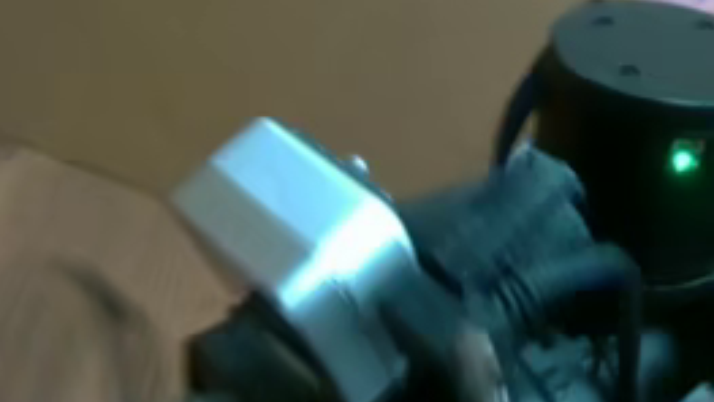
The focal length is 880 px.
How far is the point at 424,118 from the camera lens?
84.7cm

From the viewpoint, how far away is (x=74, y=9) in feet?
2.550

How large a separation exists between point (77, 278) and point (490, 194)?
646mm

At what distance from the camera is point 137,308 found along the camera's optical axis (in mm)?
772

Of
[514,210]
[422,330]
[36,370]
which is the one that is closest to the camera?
[422,330]

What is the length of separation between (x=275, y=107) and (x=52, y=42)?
19.5 centimetres

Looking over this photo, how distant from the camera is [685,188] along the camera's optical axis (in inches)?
8.09

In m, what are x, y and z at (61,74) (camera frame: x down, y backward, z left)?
(-0.112, -0.811, 0.255)

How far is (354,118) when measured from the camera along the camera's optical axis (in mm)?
844

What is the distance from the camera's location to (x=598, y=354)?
8.58 inches

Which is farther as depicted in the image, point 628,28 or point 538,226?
point 628,28

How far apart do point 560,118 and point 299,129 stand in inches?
25.57

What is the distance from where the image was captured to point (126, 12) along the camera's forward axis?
77.9cm

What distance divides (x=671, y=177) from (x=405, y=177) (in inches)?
26.82

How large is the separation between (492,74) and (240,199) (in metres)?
0.694

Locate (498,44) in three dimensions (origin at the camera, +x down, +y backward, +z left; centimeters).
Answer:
(-14.5, -80.6, -13.2)

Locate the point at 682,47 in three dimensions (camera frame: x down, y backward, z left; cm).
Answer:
(-3.8, -21.0, -8.1)

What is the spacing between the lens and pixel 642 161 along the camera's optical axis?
201 millimetres

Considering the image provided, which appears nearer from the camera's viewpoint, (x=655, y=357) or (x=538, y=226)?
(x=538, y=226)

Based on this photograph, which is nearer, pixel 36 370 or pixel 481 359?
pixel 481 359

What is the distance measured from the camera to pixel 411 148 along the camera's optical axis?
0.863 metres

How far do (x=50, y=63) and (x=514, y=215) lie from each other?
0.710 meters

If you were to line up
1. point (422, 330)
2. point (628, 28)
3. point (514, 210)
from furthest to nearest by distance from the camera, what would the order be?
point (628, 28) > point (514, 210) > point (422, 330)
